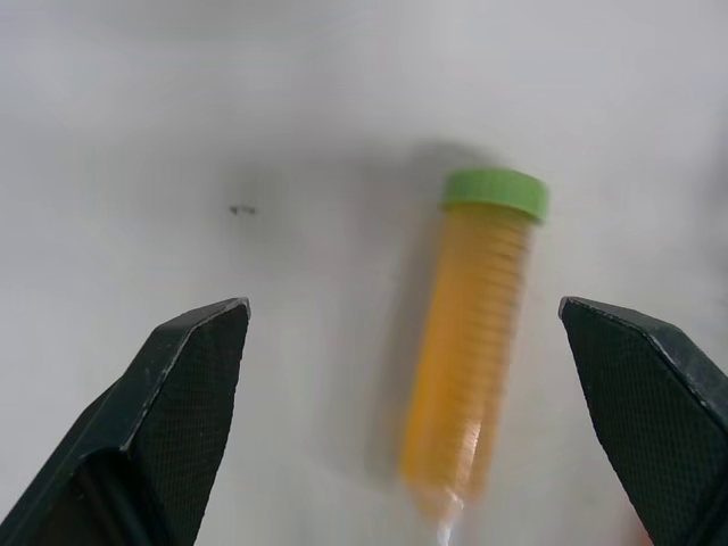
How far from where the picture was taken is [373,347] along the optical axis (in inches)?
6.26

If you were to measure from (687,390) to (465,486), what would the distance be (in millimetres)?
97

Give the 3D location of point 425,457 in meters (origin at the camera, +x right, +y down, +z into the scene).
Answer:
(0.019, 0.058, 0.142)

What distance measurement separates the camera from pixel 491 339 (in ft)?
0.473

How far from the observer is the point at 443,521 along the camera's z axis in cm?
15.3

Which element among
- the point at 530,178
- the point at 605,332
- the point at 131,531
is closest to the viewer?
the point at 131,531

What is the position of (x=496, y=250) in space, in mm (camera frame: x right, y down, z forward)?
(42, -7, 145)

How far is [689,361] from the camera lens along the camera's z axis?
66mm

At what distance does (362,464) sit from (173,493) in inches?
3.99

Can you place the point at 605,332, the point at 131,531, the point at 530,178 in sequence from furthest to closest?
the point at 530,178 → the point at 605,332 → the point at 131,531

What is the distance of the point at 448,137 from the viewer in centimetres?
16.8

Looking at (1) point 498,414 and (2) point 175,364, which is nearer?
(2) point 175,364

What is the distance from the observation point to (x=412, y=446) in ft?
0.479

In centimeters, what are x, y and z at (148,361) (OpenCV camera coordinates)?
(-3.2, 1.3, 6.6)

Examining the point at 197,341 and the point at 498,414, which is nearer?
the point at 197,341

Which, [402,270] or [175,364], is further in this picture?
[402,270]

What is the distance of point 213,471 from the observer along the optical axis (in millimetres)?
75

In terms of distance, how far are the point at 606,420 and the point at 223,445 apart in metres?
0.070

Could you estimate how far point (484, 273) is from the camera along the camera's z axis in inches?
5.70

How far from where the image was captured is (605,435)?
0.082 metres

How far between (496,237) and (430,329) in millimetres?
37
